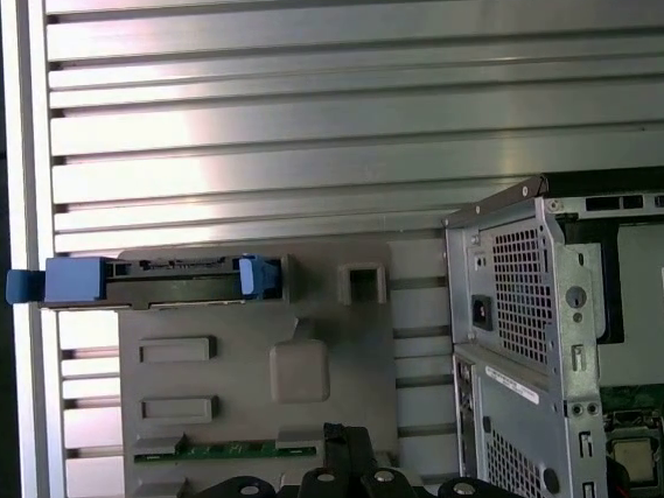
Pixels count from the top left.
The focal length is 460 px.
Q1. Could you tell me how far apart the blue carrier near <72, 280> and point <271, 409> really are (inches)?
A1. Best guess: 7.9 inches.

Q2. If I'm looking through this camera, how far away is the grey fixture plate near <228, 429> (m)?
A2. About 0.356 meters.

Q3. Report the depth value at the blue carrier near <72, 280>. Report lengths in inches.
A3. Estimated at 8.3 inches.

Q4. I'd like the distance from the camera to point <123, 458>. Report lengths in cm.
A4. I'd say 35.9 centimeters.

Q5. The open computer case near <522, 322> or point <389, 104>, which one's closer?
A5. the open computer case near <522, 322>

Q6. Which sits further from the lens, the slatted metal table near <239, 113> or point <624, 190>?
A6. I think the slatted metal table near <239, 113>.

